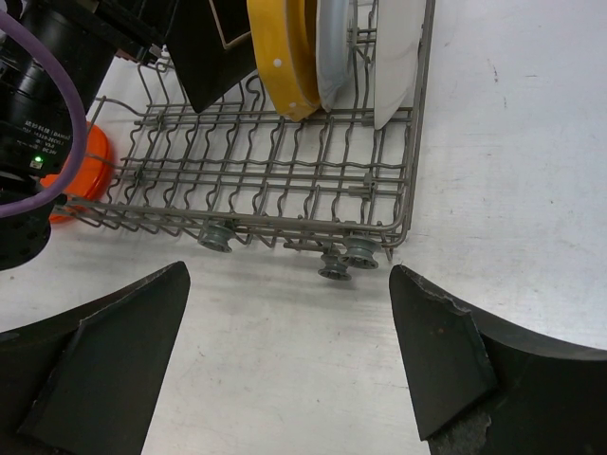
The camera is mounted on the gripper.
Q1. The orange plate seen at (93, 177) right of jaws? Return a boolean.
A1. false

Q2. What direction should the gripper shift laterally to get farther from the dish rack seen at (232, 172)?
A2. right

